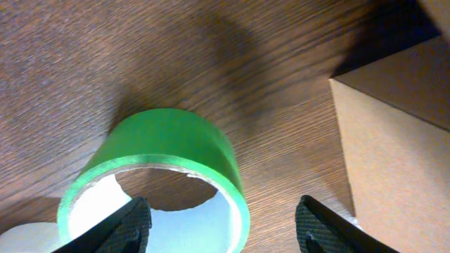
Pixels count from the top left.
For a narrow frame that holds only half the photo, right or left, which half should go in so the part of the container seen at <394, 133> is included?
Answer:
Right.
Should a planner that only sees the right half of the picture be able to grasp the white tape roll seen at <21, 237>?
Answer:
No.
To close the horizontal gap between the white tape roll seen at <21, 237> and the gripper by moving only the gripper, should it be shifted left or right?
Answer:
Left.
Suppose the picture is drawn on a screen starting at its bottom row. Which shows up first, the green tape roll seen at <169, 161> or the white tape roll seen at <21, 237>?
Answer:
The white tape roll.
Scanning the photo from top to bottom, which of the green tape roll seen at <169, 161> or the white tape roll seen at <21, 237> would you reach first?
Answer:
The green tape roll.
